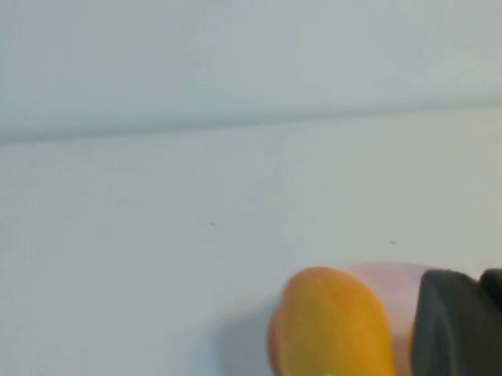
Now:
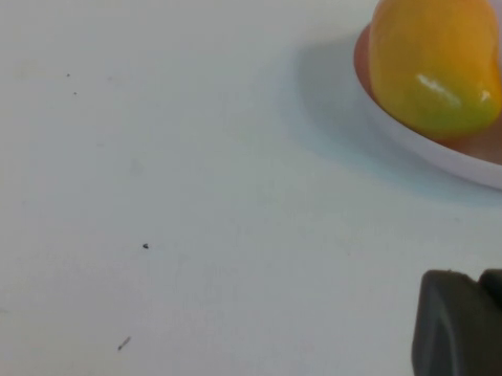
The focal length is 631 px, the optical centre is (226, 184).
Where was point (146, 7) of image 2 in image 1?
[69, 297]
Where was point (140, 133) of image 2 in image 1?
out of view
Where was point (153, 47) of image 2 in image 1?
[77, 344]
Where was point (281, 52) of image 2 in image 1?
[199, 337]
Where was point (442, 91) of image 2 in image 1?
out of view
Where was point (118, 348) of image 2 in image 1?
out of view
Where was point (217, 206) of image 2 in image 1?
out of view
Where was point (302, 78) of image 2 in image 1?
[221, 366]
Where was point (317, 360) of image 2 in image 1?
out of view
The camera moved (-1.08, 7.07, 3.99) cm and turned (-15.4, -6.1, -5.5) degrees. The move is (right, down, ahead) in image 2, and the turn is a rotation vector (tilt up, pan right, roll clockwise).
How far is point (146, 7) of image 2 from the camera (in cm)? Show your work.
Match in image 1: (69, 297)
Lens distortion: small
Corrected for the turn = (69, 297) rotated by (15.4, 6.1, 5.5) degrees = (138, 114)
Shift in y = 114 − 7 = 107 px
Pixels from centre = 114 − 184 = -70 px
Depth = (focal length × move down − pixels from centre × move ahead) ÷ shift = (631 × 7.07 − (-70) × 3.99) ÷ 107 = (4461.17 − (-279.3)) ÷ 107 = 4740.47 ÷ 107 = 44.3 cm
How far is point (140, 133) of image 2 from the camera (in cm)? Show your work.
Match in image 1: out of view, so can't triangulate
Depth by eye ≈ 34.8 cm
